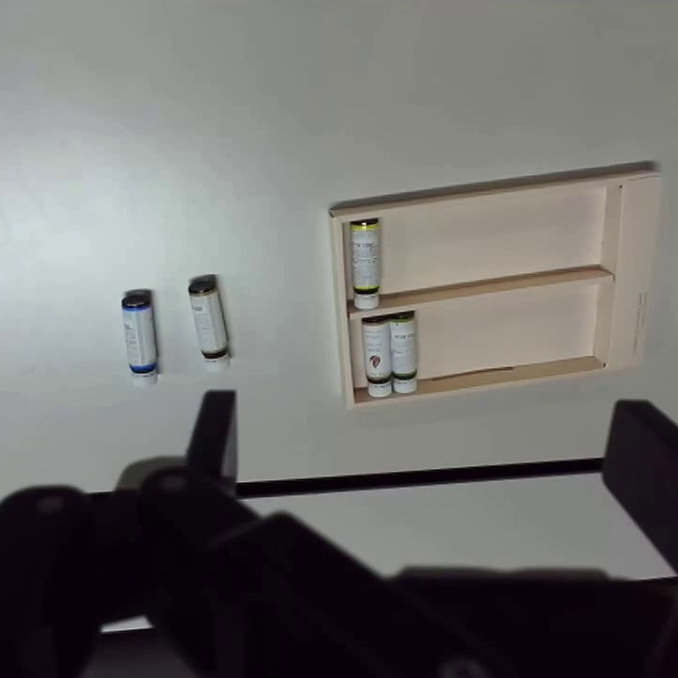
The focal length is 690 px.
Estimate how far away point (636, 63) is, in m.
0.572
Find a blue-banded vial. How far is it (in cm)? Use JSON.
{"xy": [140, 334], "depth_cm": 57.9}
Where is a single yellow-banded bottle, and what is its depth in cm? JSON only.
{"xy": [367, 257], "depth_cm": 58.5}
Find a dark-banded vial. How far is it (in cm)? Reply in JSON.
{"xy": [209, 319], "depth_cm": 58.3}
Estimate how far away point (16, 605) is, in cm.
8.6
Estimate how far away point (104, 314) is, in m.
0.588
